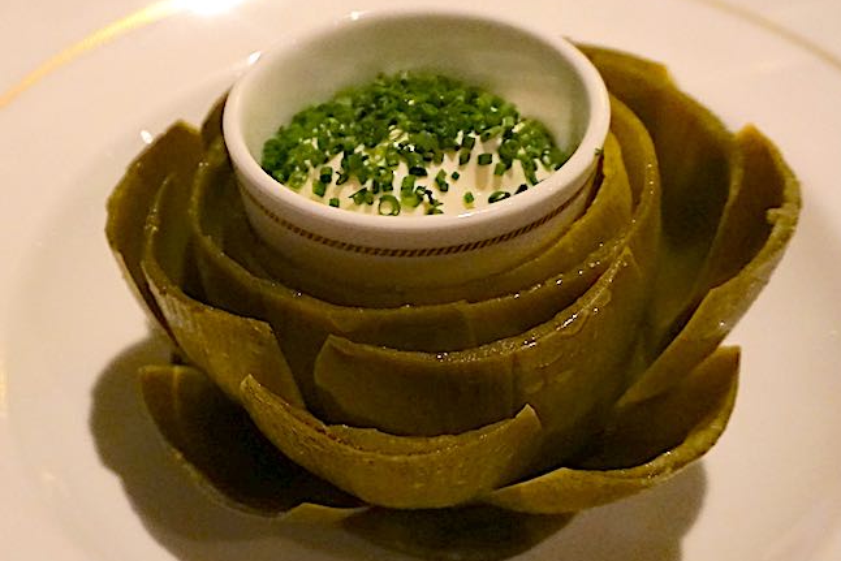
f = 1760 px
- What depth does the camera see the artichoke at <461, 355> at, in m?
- approx. 0.279 m
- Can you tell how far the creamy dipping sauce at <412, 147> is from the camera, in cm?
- approx. 30.8 cm
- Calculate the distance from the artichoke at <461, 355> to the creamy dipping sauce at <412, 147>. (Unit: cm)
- approx. 4.7 cm
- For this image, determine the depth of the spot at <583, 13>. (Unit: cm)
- approx. 40.4 cm
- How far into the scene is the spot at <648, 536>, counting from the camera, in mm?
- approx. 318 mm
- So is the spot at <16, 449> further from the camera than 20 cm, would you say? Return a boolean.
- true
